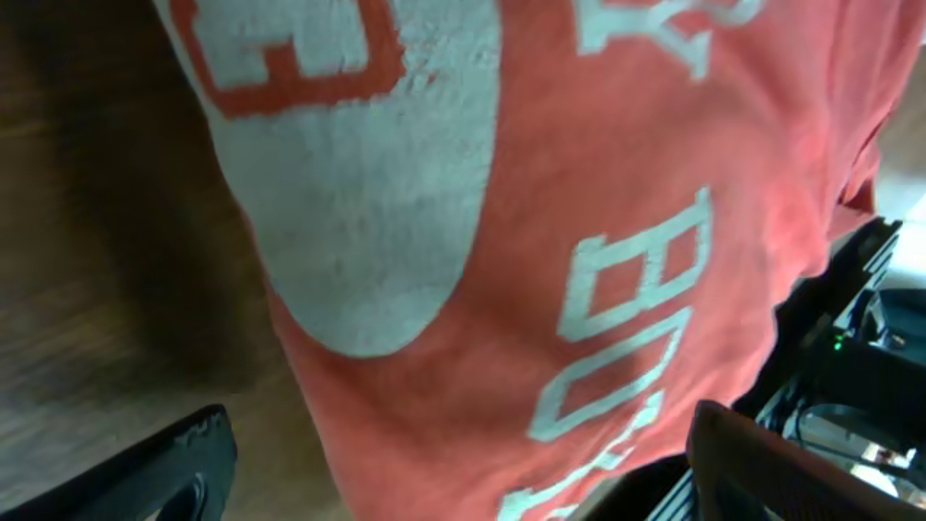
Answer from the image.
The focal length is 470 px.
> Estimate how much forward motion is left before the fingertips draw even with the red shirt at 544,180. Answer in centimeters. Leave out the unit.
0.6
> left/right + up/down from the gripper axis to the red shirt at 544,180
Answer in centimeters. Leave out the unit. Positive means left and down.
-1.4, -5.0
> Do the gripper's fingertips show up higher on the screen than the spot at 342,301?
no
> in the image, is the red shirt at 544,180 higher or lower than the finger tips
higher
